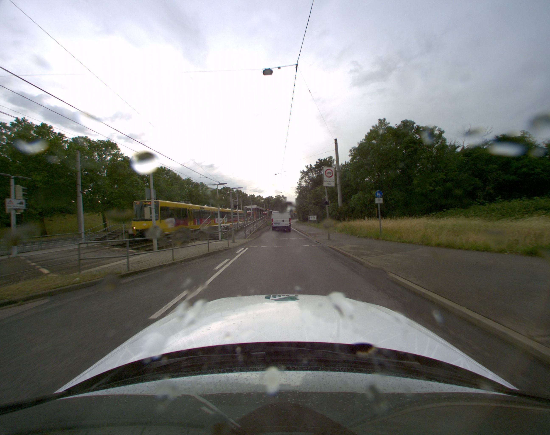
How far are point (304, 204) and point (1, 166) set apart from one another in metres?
40.8

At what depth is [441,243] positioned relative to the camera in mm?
8531

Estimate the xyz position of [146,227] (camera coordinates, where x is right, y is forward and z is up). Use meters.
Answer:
(-11.21, 17.39, -0.90)

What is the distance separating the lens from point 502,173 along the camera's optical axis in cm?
1899

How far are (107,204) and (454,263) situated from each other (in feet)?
177

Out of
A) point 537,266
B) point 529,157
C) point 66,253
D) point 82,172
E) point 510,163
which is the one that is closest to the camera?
point 537,266

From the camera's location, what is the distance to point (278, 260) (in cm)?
710

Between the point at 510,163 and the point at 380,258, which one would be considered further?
the point at 510,163

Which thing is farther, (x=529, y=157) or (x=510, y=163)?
(x=510, y=163)

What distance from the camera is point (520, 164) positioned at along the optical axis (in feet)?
58.4

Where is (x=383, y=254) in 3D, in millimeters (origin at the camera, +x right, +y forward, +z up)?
(3600, 7073, -1279)

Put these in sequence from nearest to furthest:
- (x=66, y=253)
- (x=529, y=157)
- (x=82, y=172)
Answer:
(x=66, y=253), (x=529, y=157), (x=82, y=172)

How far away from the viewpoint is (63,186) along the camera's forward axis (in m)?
30.1

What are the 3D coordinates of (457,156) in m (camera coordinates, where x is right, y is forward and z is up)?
(17.17, 19.74, 5.63)

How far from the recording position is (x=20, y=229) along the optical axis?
36.3 meters

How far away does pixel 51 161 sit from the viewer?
26599mm

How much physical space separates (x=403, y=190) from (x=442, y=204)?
14.0 ft

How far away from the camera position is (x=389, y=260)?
20.0ft

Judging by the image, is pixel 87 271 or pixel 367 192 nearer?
pixel 87 271

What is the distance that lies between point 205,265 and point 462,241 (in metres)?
9.61

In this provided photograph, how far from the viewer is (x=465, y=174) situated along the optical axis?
64.0 feet

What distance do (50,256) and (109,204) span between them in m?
37.2

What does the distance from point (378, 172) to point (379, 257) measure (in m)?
23.0
